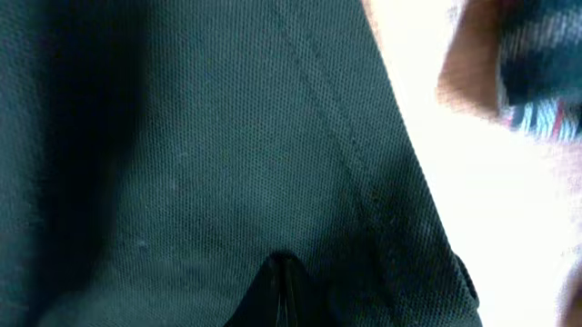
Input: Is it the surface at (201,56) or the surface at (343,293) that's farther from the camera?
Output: the surface at (343,293)
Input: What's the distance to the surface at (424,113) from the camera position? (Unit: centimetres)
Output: 8.2 cm
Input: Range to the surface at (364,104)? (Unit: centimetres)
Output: 7.9 cm
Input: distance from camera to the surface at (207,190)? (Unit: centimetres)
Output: 8.5 cm
